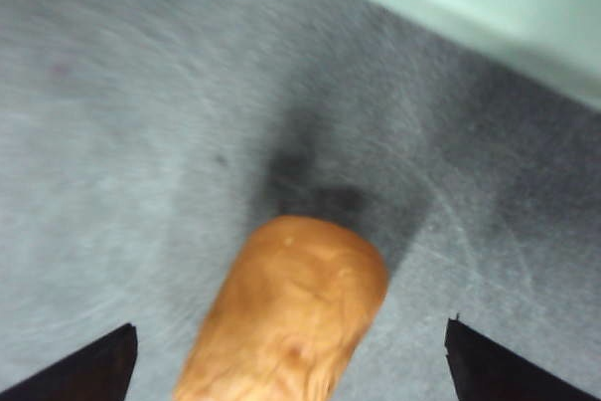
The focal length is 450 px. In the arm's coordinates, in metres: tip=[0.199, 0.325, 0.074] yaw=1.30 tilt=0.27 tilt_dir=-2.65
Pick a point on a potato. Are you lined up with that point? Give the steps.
Potato: at (281, 335)
Where the gripper would land: (294, 337)
Gap right in the image ≈ -0.004 m
Gap up in the image ≈ 0.000 m
Image right, in the arm's axes = (cos(yaw), sin(yaw)) = (cos(1.30), sin(1.30)) = (0.267, 0.964)
Image up, in the arm's axes = (-sin(yaw), cos(yaw)) = (-0.964, 0.267)
Move = gap right × image right + gap up × image up = -0.004 × (0.267, 0.964) + 0.000 × (-0.964, 0.267) = (-0.001, -0.004) m
Goal = tip + move = (0.199, 0.325) + (-0.001, -0.004) = (0.198, 0.321) m
Distance to move = √((-0.001)² + (-0.004)²) = 0.004 m
Lined up (within 0.02 m)? 0.004 < 0.02, so yes
